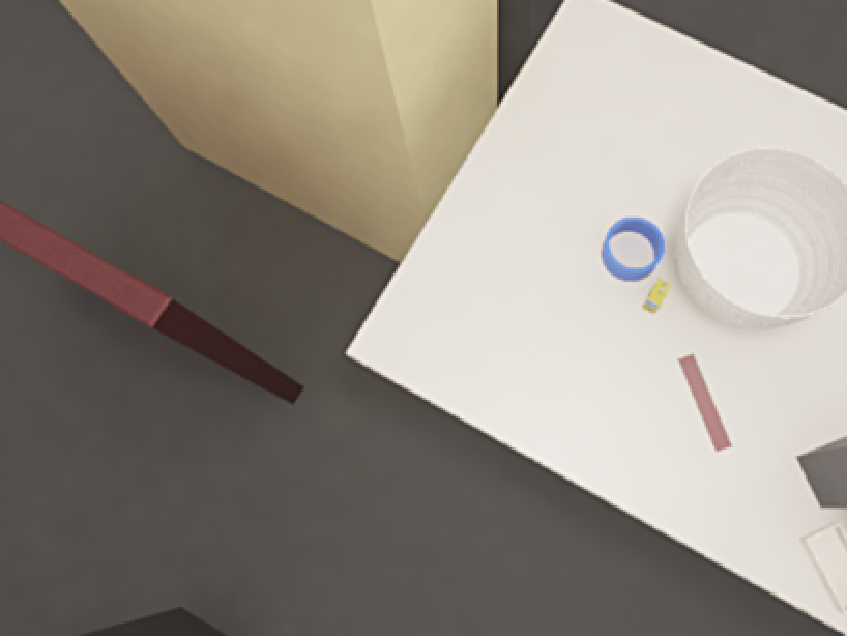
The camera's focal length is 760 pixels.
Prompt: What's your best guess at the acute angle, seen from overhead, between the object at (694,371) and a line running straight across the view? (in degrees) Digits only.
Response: 73

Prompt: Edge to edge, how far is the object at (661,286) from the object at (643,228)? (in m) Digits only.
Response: 0.018

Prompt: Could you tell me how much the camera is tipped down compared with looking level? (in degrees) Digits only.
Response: 74

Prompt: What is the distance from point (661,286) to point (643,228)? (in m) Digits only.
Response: 0.106

